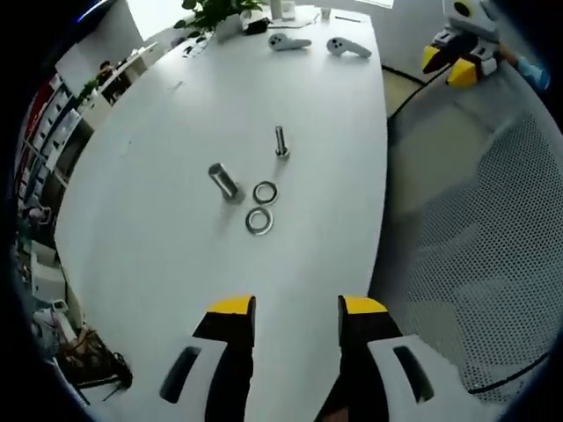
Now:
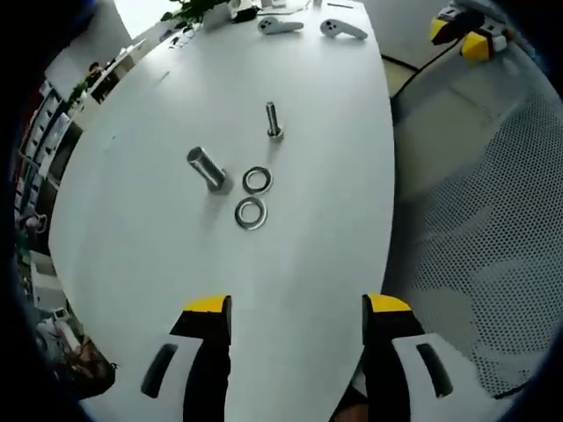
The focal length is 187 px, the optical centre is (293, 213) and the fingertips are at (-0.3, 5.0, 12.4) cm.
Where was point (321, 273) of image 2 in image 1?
[318, 277]
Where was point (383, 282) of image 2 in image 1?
[369, 288]
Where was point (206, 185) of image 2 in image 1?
[221, 194]
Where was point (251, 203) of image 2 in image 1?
[260, 212]
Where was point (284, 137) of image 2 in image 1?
[290, 156]
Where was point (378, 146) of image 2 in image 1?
[373, 168]
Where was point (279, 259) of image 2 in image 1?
[282, 262]
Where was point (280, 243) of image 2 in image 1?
[283, 249]
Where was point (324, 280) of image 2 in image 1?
[320, 284]
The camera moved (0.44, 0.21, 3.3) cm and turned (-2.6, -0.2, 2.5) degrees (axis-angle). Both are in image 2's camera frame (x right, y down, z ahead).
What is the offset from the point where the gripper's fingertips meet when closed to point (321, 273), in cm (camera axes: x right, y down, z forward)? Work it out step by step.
In image 1: (318, 277)
Lens distortion: small
With the camera's turn undone = (318, 277) rotated by (2.6, 0.2, -2.5) degrees = (321, 267)
Disparity in y = 267 - 273 = -6 px, too small to triangulate
Depth ≈ 17.9 cm
Right of the camera ≈ 2.8 cm
Down from the camera ≈ 6.1 cm
Offset = (right, down, depth) - fingertips = (2.8, 6.1, 17.9) - (-0.3, 5.0, 12.4) = (3.1, 1.1, 5.5) cm
If I closed now, would that point be between the fingertips? no
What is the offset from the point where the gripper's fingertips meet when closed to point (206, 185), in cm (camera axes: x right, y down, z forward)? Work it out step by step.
In image 1: (221, 194)
Lens distortion: too large to triangulate
Depth ≈ 21.2 cm
Right of the camera ≈ -10.9 cm
Down from the camera ≈ -3.5 cm
Offset = (right, down, depth) - fingertips = (-10.9, -3.5, 21.2) - (-0.3, 5.0, 12.4) = (-10.6, -8.5, 8.8) cm
If I closed now, would that point be between the fingertips? no
